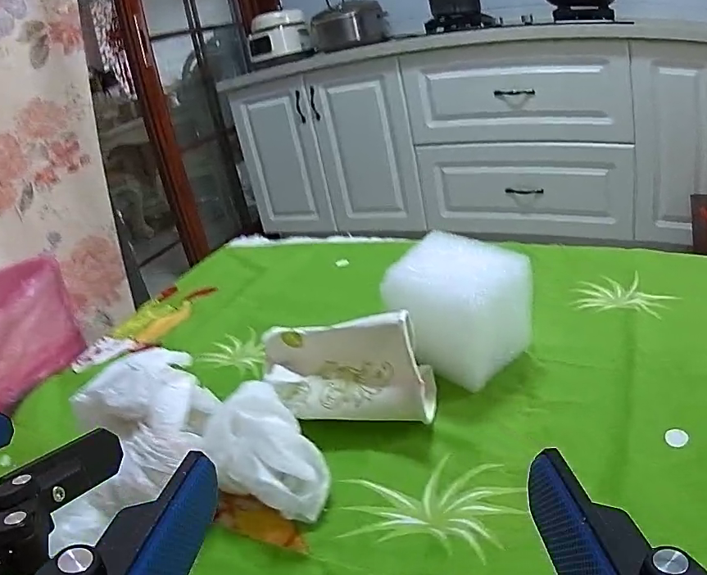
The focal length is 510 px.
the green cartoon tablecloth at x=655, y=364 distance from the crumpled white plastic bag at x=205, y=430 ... 23.3 centimetres
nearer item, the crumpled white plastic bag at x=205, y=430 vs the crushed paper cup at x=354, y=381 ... the crumpled white plastic bag
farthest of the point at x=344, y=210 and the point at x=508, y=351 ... the point at x=344, y=210
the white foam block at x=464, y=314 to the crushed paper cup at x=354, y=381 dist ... 6.1 centimetres
